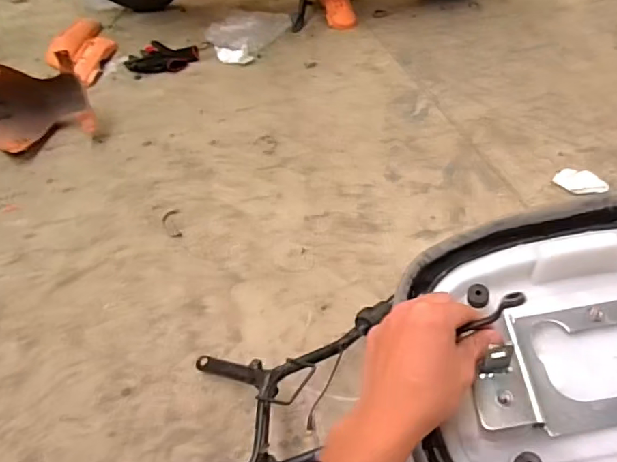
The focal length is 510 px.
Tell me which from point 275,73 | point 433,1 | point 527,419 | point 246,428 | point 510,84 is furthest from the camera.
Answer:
point 433,1

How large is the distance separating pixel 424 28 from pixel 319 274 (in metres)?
1.067

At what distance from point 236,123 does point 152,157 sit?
239 mm

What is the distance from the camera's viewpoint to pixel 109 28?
6.320ft

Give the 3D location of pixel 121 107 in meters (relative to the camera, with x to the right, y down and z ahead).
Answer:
(-0.534, -0.360, 1.591)

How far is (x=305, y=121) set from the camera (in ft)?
4.676

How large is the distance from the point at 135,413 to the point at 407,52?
127.8cm

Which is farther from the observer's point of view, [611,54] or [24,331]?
[611,54]

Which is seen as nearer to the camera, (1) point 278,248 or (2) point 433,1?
(1) point 278,248

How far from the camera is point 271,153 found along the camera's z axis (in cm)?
136.4

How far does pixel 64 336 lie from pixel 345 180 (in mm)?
686

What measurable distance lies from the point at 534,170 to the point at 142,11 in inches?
63.07

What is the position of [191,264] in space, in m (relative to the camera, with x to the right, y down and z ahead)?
(-0.247, 0.074, 1.157)

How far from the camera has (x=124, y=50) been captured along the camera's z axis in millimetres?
1808

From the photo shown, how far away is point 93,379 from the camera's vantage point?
0.989m

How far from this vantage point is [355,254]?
3.610 ft

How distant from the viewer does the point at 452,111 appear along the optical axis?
4.502 feet

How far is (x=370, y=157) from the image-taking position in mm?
1308

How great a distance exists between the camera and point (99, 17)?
6.582 feet

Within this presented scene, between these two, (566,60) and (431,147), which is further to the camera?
(566,60)

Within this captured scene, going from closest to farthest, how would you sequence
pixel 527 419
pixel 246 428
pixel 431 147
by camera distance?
pixel 527 419, pixel 246 428, pixel 431 147

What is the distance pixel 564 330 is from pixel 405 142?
95.6 cm

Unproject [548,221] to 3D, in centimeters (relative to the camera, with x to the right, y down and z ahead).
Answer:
(22.0, -0.9, 44.6)
